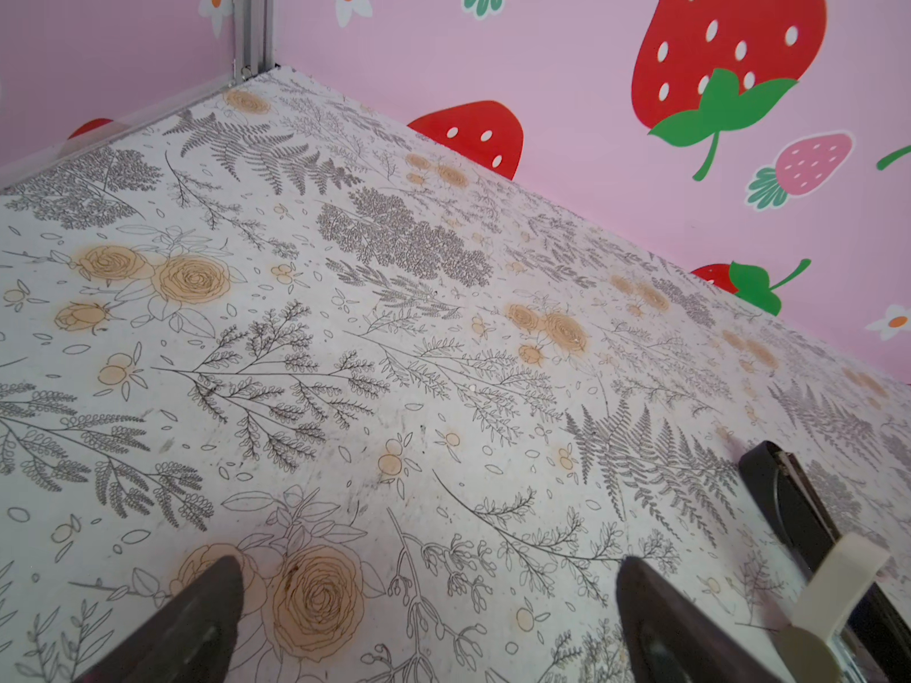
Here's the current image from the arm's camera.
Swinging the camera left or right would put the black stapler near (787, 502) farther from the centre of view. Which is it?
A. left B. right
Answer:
A
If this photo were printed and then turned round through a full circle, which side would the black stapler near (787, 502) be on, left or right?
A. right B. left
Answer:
A
